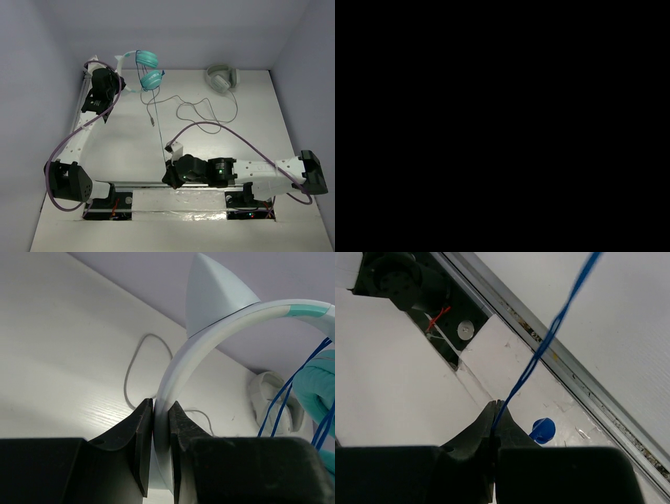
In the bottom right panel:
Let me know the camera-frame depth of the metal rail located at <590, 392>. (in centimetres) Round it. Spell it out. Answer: twenty-seven centimetres
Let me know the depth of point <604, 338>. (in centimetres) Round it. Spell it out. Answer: twenty-six centimetres
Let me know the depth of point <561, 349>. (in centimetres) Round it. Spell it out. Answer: twenty-eight centimetres
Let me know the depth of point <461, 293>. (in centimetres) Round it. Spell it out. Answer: thirty-five centimetres
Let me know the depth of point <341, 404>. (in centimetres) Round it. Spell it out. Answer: fifty-five centimetres
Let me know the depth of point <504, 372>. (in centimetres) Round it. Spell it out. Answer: thirty-two centimetres
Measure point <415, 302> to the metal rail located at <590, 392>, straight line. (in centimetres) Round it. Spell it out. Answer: twenty-six centimetres
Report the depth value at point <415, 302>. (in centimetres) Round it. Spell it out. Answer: thirty-one centimetres
